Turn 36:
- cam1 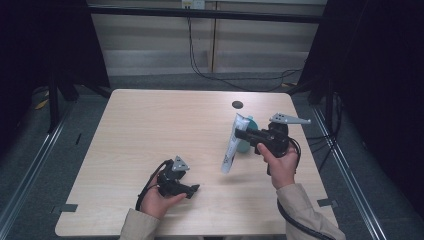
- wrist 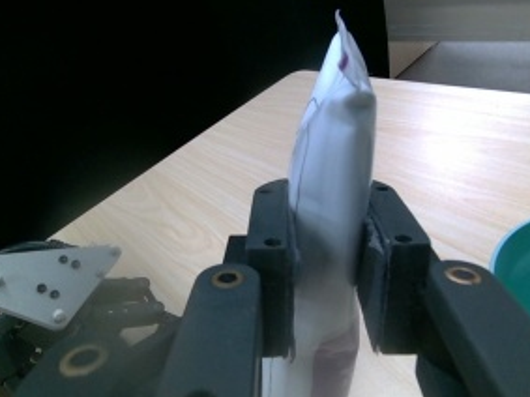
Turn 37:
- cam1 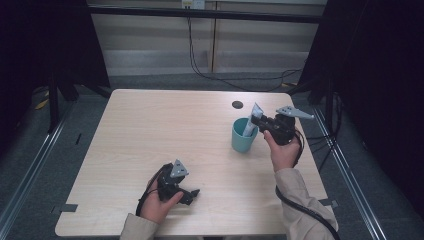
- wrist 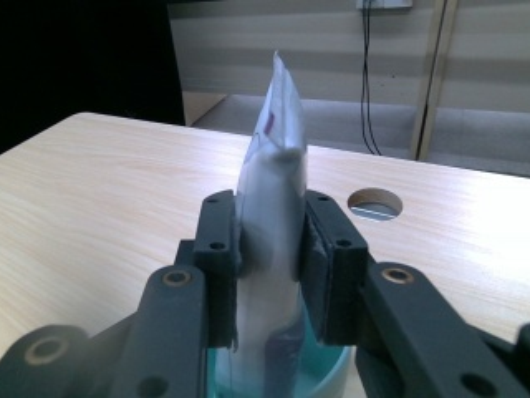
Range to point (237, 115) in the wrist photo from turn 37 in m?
2.144 meters
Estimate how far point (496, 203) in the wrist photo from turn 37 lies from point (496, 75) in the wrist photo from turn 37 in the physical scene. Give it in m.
1.178 meters
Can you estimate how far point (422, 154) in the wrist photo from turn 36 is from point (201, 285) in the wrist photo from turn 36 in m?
0.390 meters
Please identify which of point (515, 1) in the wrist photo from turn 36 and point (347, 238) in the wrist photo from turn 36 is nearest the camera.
point (347, 238) in the wrist photo from turn 36
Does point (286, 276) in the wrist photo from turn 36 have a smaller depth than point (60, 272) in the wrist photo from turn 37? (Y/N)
Y
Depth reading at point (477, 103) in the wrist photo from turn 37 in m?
1.365 meters
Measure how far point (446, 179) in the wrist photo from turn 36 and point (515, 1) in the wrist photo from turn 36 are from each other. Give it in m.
1.333 meters
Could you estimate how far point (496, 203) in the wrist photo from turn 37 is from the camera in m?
0.344 meters
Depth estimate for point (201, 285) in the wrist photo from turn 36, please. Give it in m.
0.070 meters
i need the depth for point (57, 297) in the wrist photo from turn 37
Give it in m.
0.297 meters
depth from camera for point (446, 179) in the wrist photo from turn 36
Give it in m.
0.372 meters
